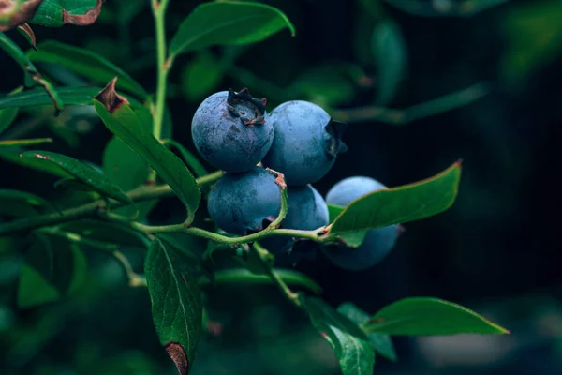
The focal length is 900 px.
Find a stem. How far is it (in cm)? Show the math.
Pixel: (243, 238)
Edges: (136, 229), (327, 231)
Apparent size = √((327 - 136)² + (231 - 229)²) = 191 px
True size ≈ 3.0 cm
Distance = focal length · true size / apparent size = 900 · 3.0 / 191 = 14.1 cm
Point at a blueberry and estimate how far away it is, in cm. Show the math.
Pixel: (373, 237)
Edges: (353, 177), (366, 268)
Apparent size = √((366 - 353)² + (268 - 177)²) = 92 px
True size ≈ 1.8 cm
Distance = focal length · true size / apparent size = 900 · 1.8 / 92 = 17.6 cm
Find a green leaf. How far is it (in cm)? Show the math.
Pixel: (429, 320)
Edges: (371, 318), (508, 331)
Apparent size = √((508 - 371)² + (331 - 318)²) = 138 px
True size ≈ 2.6 cm
Distance = focal length · true size / apparent size = 900 · 2.6 / 138 = 17.0 cm
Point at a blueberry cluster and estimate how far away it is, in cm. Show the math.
Pixel: (283, 153)
Edges: (202, 102), (377, 262)
Apparent size = √((377 - 202)² + (262 - 102)²) = 237 px
True size ≈ 4.1 cm
Distance = focal length · true size / apparent size = 900 · 4.1 / 237 = 15.6 cm
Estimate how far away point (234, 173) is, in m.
0.158
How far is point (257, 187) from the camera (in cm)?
15.6
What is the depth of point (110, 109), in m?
0.143
